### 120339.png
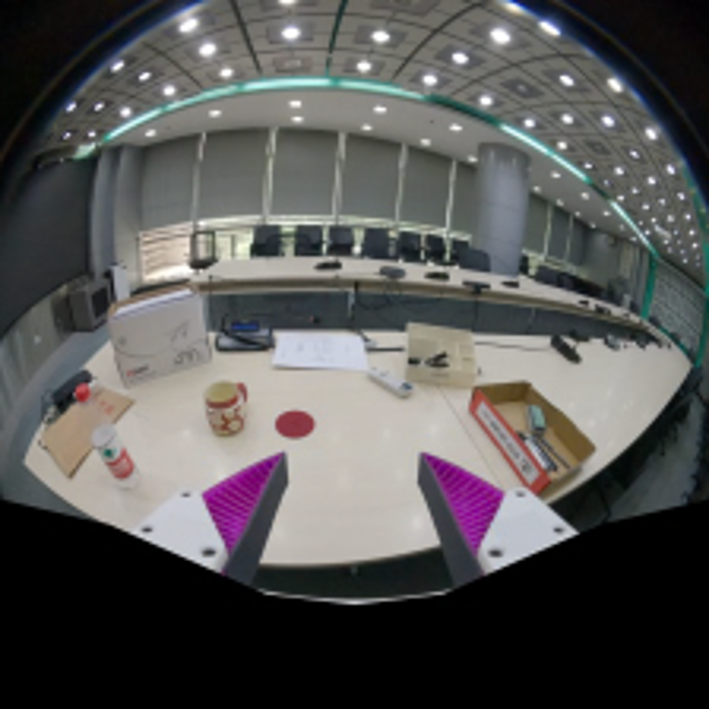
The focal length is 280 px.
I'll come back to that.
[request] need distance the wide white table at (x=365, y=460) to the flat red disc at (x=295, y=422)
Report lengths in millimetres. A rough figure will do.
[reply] roughly 184 mm
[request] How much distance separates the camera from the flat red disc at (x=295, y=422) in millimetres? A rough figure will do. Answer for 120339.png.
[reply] roughly 604 mm
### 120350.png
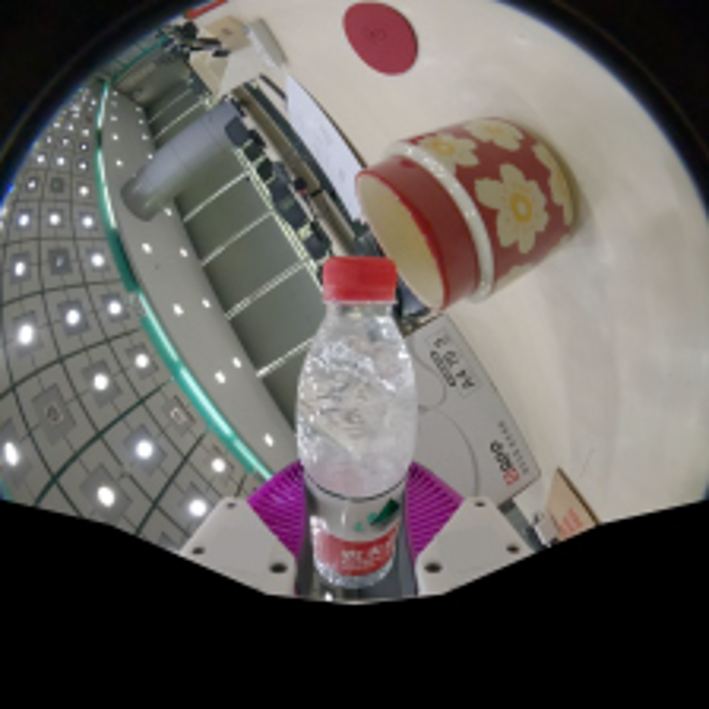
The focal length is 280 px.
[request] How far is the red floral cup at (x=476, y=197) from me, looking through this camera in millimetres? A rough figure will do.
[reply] roughly 78 mm
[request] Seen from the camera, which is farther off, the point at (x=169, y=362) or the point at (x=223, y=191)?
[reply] the point at (x=223, y=191)
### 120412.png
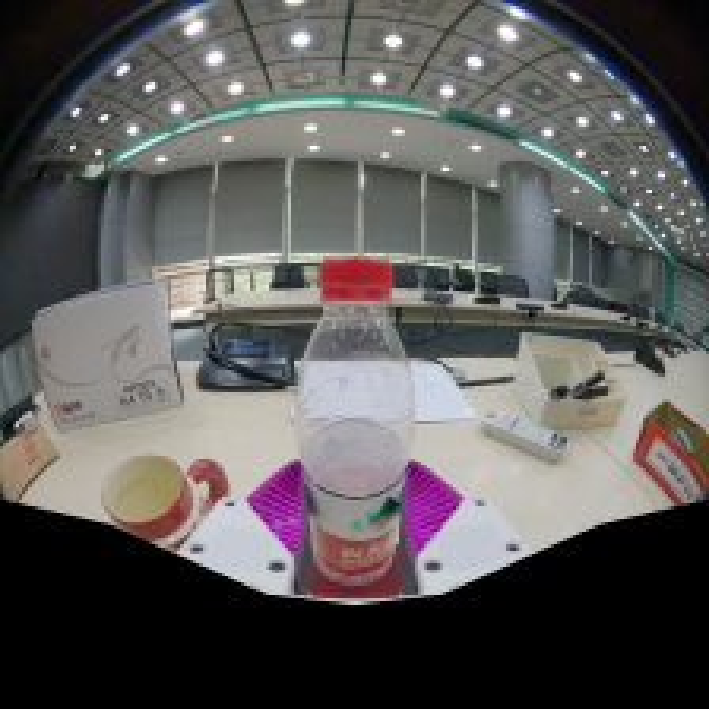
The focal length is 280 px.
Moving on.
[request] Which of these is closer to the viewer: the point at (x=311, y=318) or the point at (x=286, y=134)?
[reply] the point at (x=311, y=318)
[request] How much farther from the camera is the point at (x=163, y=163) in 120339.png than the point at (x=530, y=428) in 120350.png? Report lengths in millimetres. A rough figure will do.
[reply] 2950 mm
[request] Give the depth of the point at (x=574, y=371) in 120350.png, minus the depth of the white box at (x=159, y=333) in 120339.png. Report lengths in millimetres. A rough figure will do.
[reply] -473 mm
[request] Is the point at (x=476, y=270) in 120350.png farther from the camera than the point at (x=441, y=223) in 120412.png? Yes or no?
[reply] no
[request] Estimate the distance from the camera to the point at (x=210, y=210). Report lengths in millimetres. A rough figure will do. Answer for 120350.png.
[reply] roughly 4940 mm
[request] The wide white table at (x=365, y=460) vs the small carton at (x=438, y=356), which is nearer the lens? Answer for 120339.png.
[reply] the wide white table
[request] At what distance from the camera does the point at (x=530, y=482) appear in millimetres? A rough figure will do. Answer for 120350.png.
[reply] roughly 325 mm
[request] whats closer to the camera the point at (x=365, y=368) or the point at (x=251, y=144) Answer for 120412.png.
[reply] the point at (x=365, y=368)
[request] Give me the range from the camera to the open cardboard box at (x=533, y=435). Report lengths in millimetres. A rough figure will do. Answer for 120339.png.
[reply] roughly 589 mm
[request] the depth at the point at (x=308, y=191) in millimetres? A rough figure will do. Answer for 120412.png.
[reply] roughly 4499 mm
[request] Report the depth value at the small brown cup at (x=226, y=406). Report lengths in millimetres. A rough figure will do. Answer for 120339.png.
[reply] roughly 509 mm
